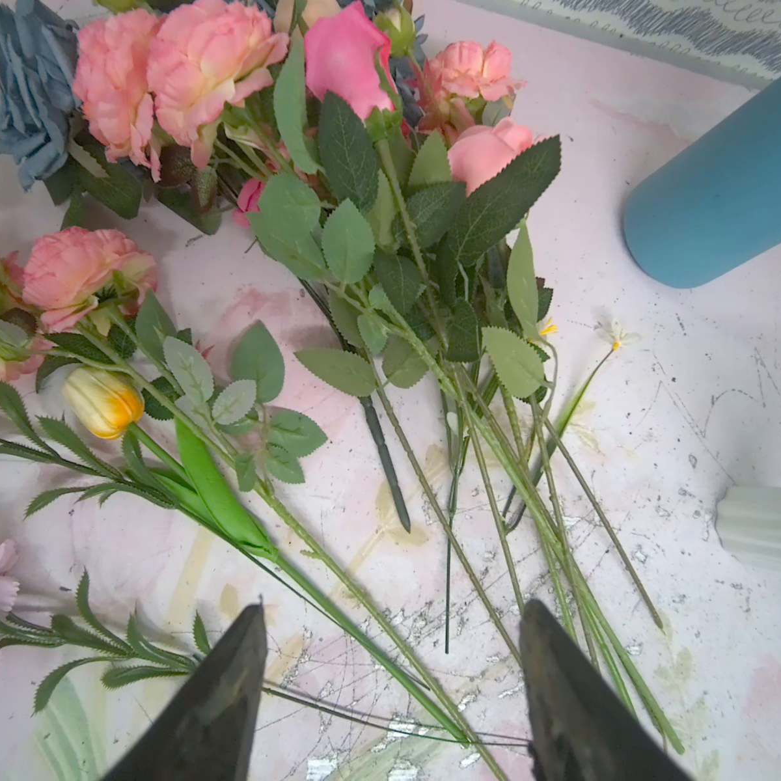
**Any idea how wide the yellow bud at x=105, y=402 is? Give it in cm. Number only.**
4.3

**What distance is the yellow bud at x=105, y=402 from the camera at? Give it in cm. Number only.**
25.2

